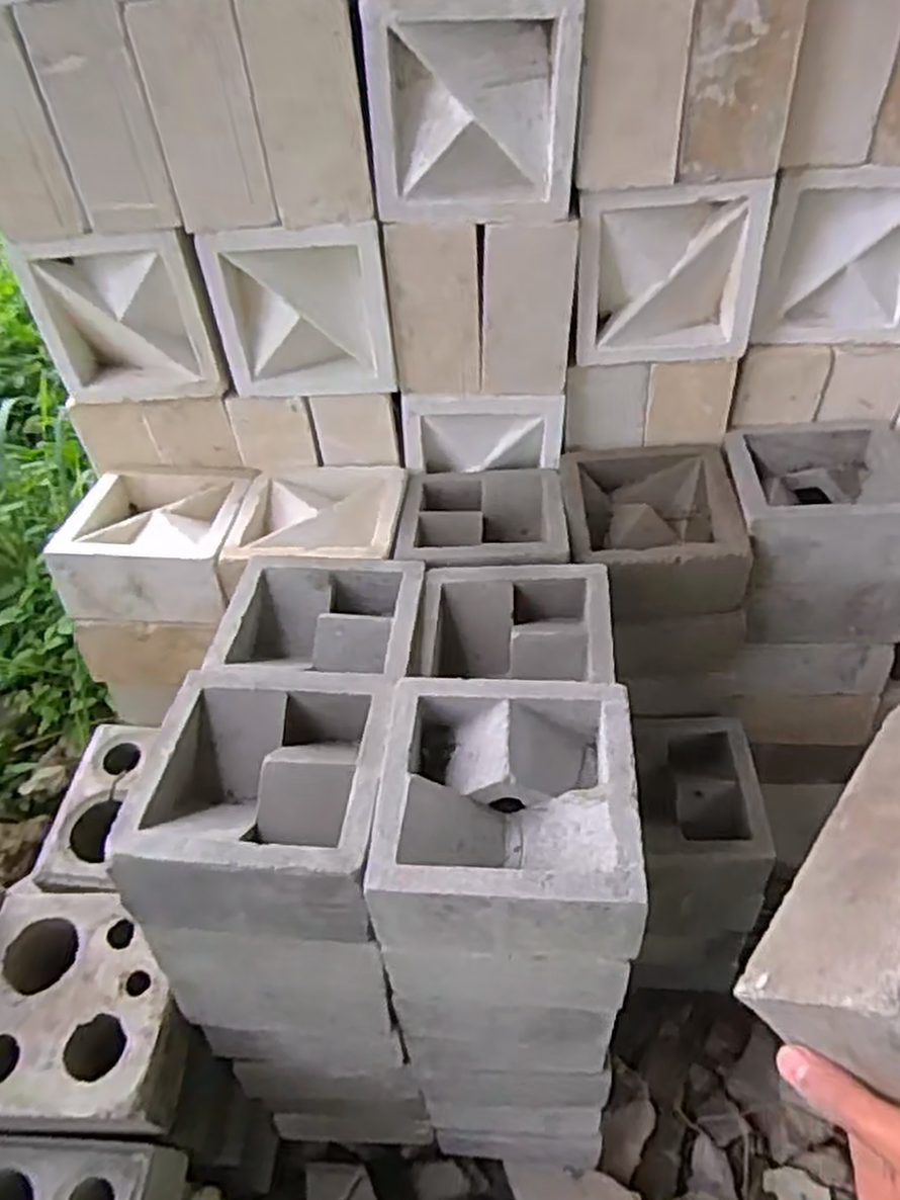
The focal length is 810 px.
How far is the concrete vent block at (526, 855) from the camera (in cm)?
66.2
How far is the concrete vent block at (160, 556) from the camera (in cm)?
100.0
